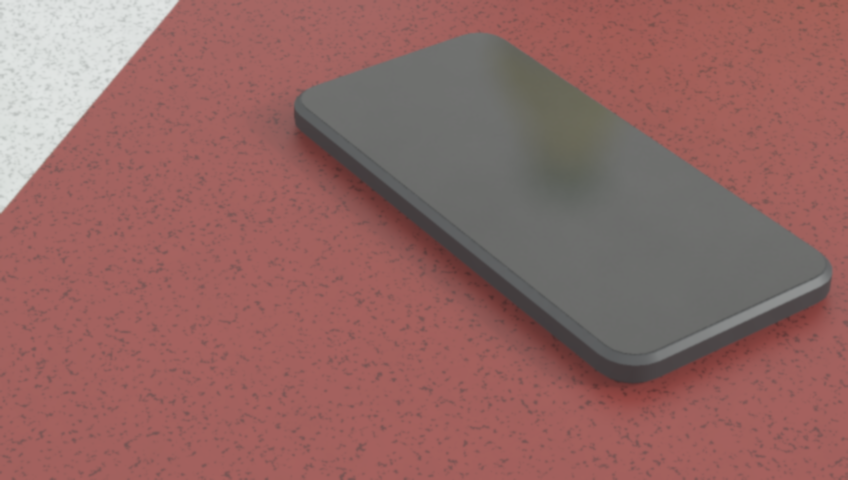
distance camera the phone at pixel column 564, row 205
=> about 51.7 cm
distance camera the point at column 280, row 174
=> about 54.2 cm
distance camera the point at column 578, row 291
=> about 48.8 cm
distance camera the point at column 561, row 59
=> about 59.4 cm
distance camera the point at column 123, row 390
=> about 46.8 cm
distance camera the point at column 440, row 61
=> about 57.6 cm
